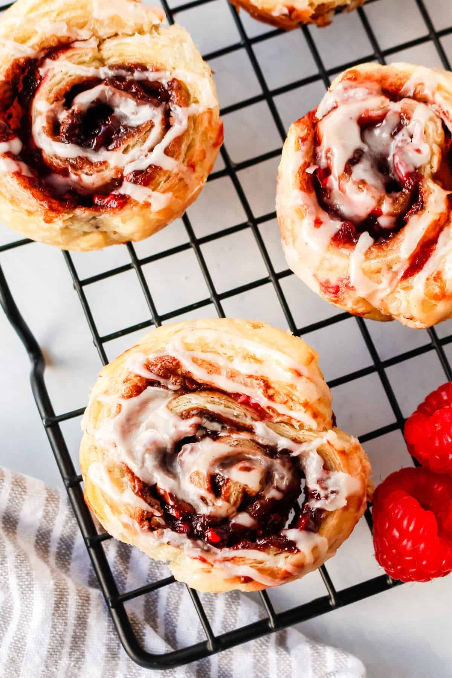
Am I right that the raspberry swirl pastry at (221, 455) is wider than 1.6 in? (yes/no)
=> Yes
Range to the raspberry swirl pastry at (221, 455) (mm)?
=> Approx. 284 mm
